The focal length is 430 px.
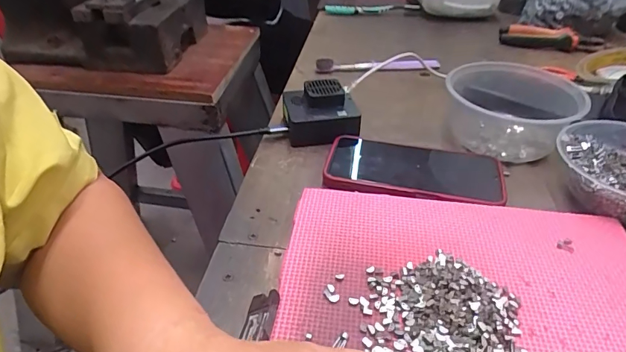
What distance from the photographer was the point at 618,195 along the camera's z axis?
1.159ft

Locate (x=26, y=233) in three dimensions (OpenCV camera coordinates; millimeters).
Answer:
(-172, 35, 260)

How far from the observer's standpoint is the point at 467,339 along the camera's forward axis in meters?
0.267

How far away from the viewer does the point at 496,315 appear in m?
0.282

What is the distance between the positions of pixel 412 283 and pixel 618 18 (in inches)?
28.74

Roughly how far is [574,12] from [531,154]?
0.461 m

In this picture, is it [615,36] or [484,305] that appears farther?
[615,36]

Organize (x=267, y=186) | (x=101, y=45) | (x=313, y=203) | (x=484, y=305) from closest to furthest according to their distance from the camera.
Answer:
(x=484, y=305)
(x=313, y=203)
(x=267, y=186)
(x=101, y=45)

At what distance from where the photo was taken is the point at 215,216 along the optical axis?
0.747m

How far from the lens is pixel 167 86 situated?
680 mm

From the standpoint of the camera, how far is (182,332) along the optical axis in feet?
0.656

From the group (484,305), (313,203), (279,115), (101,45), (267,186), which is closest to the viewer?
(484,305)

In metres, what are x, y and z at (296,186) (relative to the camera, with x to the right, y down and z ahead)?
(-0.016, 0.010, 0.415)

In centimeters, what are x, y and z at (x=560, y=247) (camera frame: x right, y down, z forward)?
(19.3, 5.6, 33.8)

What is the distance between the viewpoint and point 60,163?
0.260m

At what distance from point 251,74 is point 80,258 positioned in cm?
65.4

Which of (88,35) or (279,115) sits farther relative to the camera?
(88,35)

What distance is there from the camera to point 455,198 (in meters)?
0.386

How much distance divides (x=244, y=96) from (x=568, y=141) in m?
0.619

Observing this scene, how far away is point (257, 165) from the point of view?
443 millimetres

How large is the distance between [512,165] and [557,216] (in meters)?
0.088

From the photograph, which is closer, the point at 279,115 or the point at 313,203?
the point at 313,203

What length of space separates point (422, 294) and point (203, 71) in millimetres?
570
